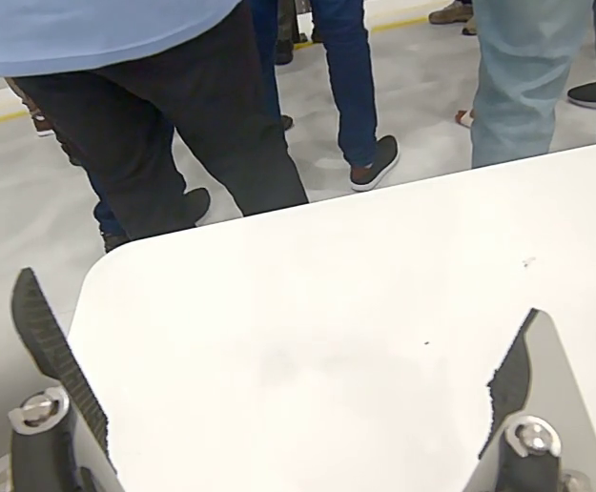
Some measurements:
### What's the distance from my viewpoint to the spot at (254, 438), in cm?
It's roughly 28.6 centimeters from the lens.

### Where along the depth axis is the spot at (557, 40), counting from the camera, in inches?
Depth: 29.5 inches.

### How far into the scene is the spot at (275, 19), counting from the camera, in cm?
134.7 centimeters.

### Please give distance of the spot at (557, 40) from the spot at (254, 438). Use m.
Best guess: 0.778 meters.

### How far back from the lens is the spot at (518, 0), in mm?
Estimated at 722 millimeters.

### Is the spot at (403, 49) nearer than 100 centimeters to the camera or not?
no

